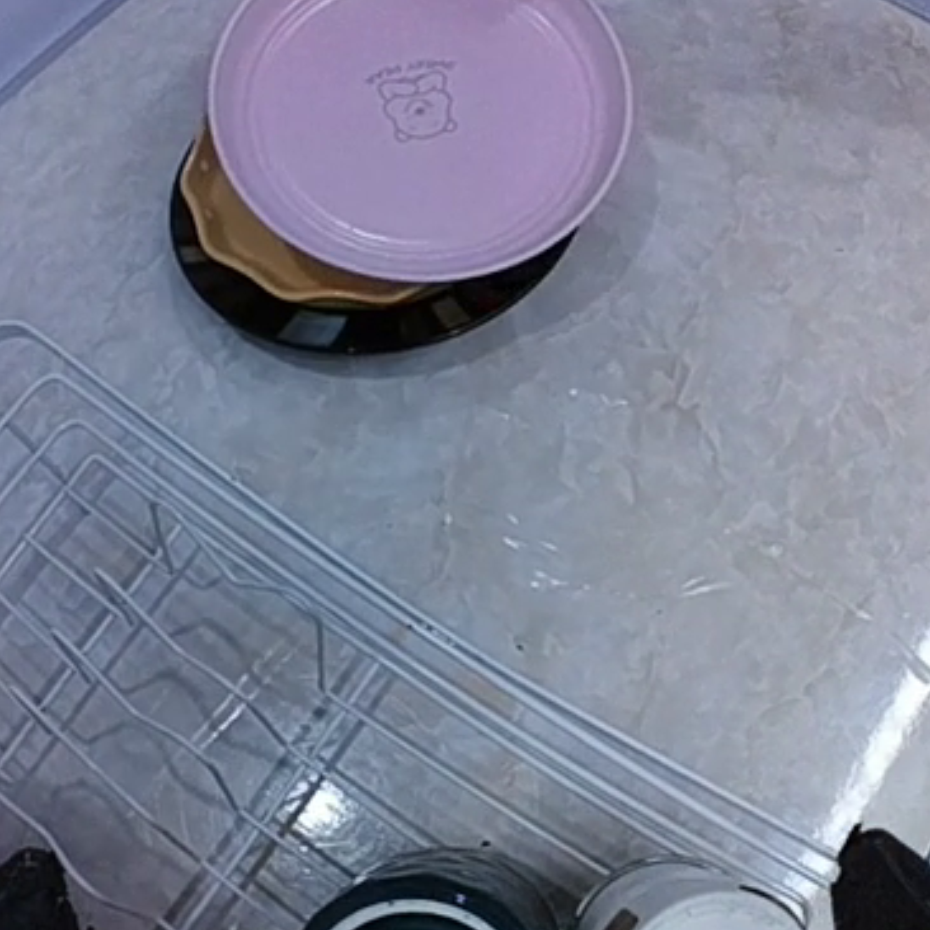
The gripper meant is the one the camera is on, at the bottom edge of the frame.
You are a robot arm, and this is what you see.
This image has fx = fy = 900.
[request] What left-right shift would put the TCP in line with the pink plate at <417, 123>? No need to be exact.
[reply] left by 1cm
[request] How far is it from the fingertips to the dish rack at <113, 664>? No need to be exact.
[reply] approximately 33cm
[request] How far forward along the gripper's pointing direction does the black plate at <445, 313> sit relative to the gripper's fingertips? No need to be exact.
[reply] approximately 34cm
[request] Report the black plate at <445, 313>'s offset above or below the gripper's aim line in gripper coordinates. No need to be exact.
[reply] down by 4cm
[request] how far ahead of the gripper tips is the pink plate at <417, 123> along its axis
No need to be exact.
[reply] approximately 38cm
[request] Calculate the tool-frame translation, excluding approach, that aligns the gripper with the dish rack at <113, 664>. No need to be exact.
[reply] left by 15cm; down by 17cm
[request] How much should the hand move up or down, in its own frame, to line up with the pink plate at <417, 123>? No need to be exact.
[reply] up by 5cm
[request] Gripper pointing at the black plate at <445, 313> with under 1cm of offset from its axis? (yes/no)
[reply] no
